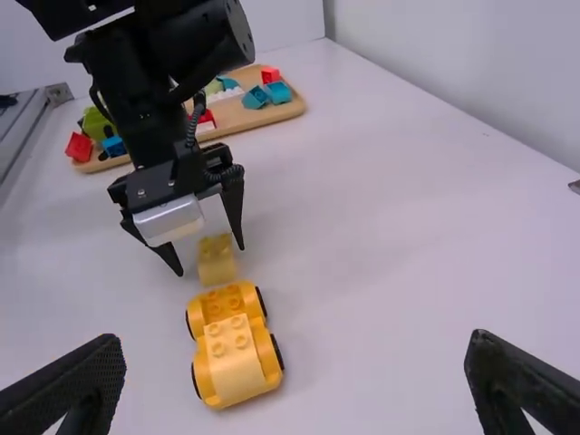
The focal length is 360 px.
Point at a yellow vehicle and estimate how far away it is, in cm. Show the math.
Position in the image: (236, 366)
Edges: (193, 357), (268, 332)
Span in pixels = √((268 - 193)² + (357 - 332)²) = 79 px
True span ≈ 5.4 cm
Distance = focal length × true span / span in pixels = 360 × 5.4 / 79 = 24.6 cm
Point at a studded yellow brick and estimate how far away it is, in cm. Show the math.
Position in the image: (216, 262)
Edges: (197, 263), (233, 257)
Span in pixels = √((233 - 197)² + (263 - 257)²) = 36 px
True span ≈ 3.4 cm
Distance = focal length × true span / span in pixels = 360 × 3.4 / 36 = 34.0 cm
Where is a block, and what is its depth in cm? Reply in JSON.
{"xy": [79, 149], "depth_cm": 53.7}
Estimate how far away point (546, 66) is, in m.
0.407
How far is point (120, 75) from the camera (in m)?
0.258
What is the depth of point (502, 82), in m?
0.469
